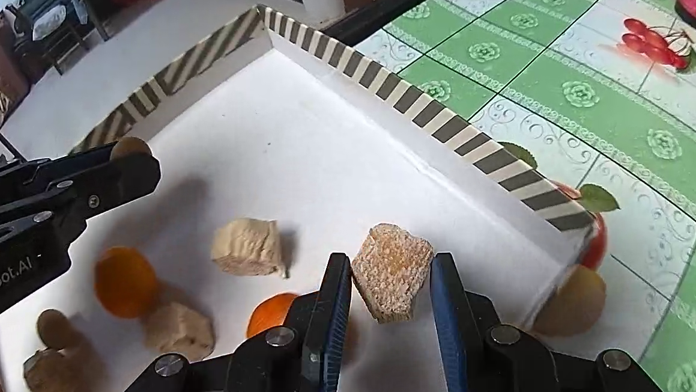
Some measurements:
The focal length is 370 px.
- the green checked cloth at <650, 135> distance from lens: 17 cm
- sensor-to-tan cut fruit chunk at <390, 272> distance: 12 cm
- 3D dist the tan cut fruit chunk at <390, 272> to the green checked cloth at <650, 135>: 16 cm
